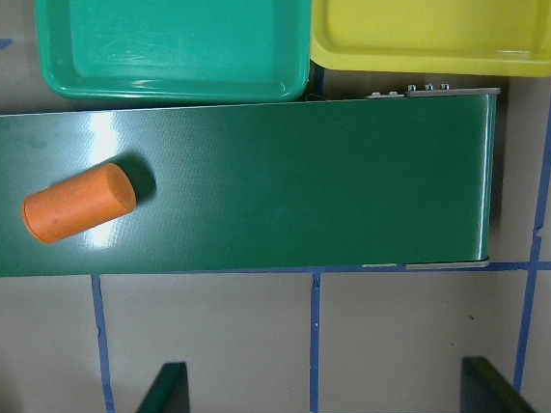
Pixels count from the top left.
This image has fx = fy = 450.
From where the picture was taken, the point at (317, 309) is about 501 mm away.
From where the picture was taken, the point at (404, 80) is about 441 mm away.
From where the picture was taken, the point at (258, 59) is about 436 mm away.
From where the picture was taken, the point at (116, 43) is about 439 mm away.
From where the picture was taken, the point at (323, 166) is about 394 mm away.
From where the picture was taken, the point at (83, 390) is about 537 mm away.
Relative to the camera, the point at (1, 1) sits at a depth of 437 mm.
